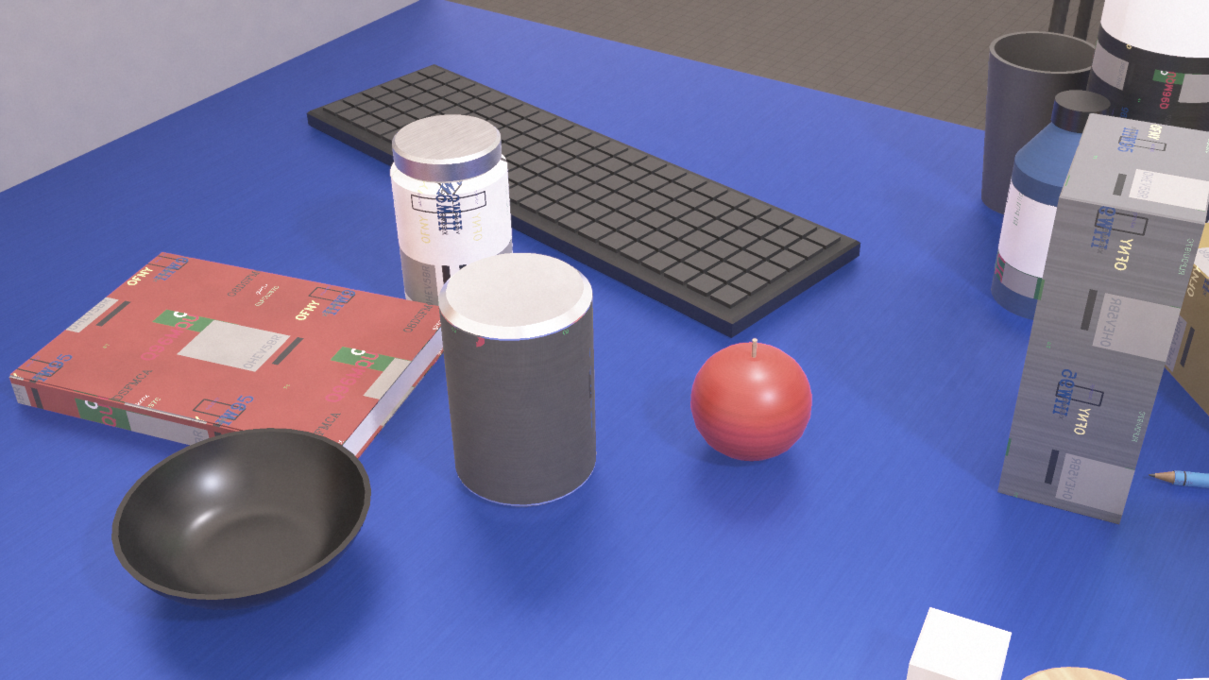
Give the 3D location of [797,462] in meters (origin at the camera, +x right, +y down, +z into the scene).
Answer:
(0.102, 0.064, 0.683)

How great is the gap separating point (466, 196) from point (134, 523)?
256 millimetres

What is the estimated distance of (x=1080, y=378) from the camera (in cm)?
60.6

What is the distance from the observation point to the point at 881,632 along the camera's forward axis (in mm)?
585

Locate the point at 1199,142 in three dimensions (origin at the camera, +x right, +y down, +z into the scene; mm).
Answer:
(277, -92, 605)

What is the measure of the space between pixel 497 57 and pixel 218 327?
468mm

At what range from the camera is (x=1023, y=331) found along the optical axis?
0.780m

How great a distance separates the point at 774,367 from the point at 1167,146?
21.1cm

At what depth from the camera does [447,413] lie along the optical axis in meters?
0.722

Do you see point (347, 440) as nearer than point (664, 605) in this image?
No

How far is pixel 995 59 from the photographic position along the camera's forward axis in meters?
0.846

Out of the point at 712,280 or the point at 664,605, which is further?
the point at 712,280

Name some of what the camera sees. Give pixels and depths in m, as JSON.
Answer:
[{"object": "jar", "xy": [448, 199], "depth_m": 0.741}, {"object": "bowl", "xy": [242, 518], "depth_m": 0.648}]

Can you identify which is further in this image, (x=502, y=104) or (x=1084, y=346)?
(x=502, y=104)

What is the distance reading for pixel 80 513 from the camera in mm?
658

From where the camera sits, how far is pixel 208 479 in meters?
0.652

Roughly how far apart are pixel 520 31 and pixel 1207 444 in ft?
2.366

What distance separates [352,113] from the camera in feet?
3.306
